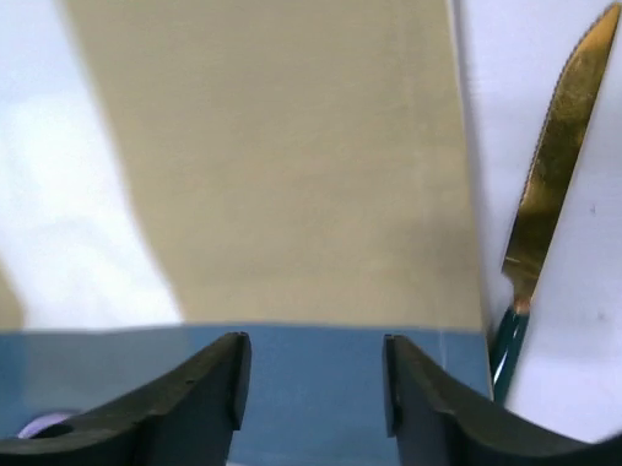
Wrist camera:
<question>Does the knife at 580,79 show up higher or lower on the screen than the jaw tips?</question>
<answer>Higher.</answer>
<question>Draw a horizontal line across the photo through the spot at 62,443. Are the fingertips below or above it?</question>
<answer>Above.</answer>
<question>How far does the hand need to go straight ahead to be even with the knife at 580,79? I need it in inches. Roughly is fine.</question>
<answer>3 inches.</answer>
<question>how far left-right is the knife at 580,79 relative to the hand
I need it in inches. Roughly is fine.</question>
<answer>Right by 4 inches.</answer>
